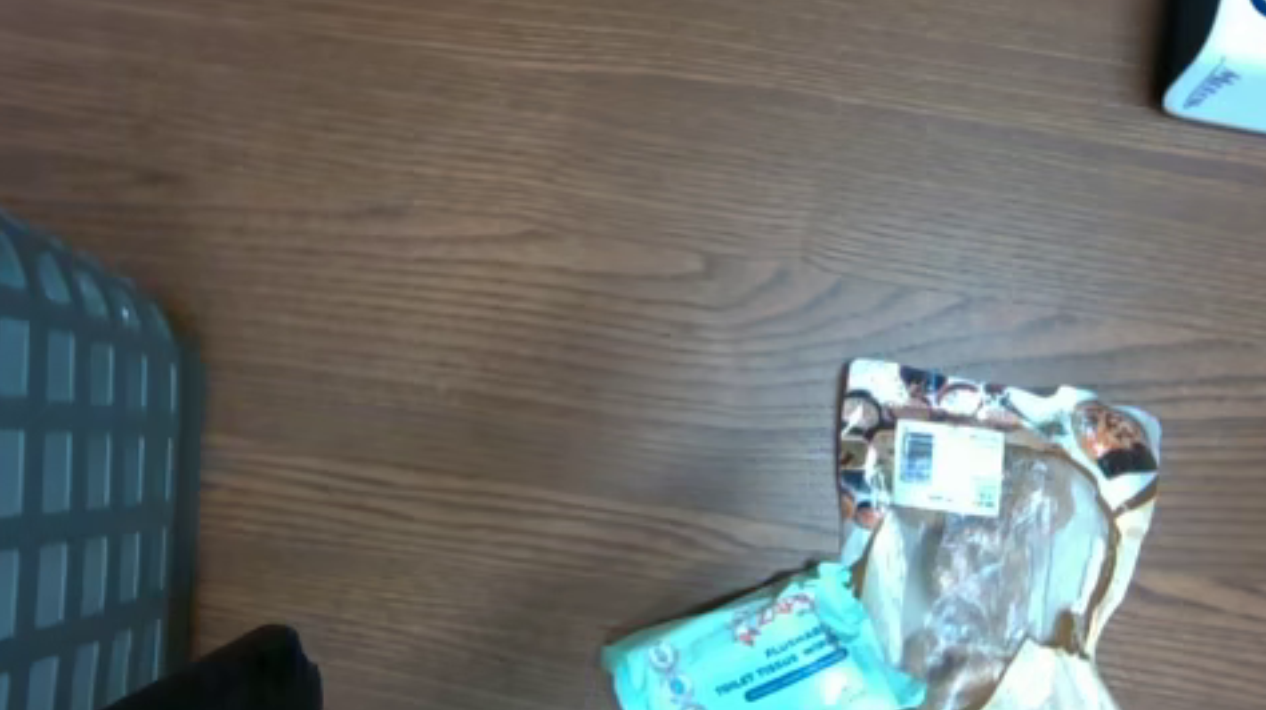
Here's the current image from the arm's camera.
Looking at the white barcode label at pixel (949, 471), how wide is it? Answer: 4.6 cm.
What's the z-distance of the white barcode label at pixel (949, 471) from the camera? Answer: 39.9 cm.
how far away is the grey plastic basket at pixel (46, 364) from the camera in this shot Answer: 28.3 cm.
